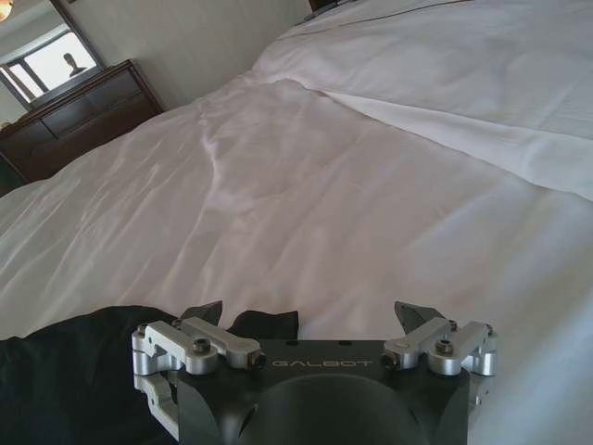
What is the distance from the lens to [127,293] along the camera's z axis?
15.43 inches

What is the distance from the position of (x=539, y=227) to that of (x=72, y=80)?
10.959 feet

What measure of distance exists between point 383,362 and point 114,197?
68.0cm

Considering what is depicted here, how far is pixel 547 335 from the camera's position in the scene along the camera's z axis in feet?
0.53

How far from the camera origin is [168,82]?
9.813ft

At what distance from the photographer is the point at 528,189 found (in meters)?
0.24

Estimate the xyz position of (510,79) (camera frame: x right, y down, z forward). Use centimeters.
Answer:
(17.0, -11.4, 27.7)

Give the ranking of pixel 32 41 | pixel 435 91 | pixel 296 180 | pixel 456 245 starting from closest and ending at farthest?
pixel 456 245
pixel 435 91
pixel 296 180
pixel 32 41

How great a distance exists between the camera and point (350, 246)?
273 millimetres

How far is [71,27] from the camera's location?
103.11 inches

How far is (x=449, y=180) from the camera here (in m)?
0.28

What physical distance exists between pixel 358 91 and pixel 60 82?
10.050ft

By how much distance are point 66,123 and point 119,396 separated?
109.93 inches

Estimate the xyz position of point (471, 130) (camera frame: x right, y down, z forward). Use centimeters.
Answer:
(14.2, -7.6, 28.4)

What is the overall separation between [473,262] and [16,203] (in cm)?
139.7

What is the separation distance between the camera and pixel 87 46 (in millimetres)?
2694

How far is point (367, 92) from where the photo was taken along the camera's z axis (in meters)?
0.47

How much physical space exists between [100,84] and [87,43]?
514 millimetres

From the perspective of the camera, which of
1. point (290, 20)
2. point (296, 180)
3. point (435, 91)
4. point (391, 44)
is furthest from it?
point (290, 20)

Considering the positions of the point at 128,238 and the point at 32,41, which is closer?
the point at 128,238

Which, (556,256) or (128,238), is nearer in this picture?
(556,256)

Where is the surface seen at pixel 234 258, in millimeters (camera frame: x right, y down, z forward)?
(-54, 31, 347)

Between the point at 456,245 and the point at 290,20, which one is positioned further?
the point at 290,20
